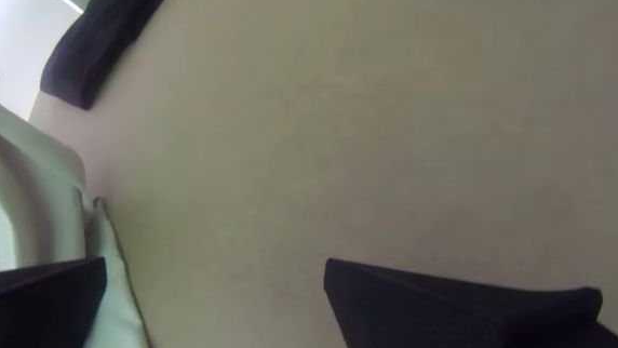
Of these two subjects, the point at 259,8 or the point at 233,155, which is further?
the point at 259,8

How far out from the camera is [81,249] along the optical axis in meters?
0.24

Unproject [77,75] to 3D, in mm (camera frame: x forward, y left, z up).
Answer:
(389, 283, 128)

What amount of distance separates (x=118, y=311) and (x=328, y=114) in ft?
0.63

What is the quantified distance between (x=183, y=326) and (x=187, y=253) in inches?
1.85

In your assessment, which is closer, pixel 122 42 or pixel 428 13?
pixel 428 13

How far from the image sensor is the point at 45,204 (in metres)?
0.23

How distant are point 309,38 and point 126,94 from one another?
8.28 inches

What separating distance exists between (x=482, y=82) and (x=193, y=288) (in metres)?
0.20

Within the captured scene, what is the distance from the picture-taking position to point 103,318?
0.22 meters

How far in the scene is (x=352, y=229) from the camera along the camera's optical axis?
182 millimetres

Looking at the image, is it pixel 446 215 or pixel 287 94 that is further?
pixel 287 94

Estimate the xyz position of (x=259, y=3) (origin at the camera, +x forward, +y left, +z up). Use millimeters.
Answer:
(300, 37, 148)

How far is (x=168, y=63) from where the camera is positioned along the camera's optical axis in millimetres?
331

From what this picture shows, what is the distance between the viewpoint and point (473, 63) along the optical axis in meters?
0.19

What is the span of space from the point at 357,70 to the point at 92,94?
0.33 meters

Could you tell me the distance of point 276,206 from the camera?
20.7 centimetres

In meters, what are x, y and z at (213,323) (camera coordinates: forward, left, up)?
(0.191, 0.050, -0.084)

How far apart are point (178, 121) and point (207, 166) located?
6.4cm

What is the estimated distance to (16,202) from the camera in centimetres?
20.6

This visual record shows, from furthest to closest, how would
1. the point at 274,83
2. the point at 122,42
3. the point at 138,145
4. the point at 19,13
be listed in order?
the point at 19,13, the point at 122,42, the point at 138,145, the point at 274,83

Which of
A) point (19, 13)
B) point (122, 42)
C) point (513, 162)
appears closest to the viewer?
point (513, 162)

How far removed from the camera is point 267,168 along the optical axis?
22.2 centimetres
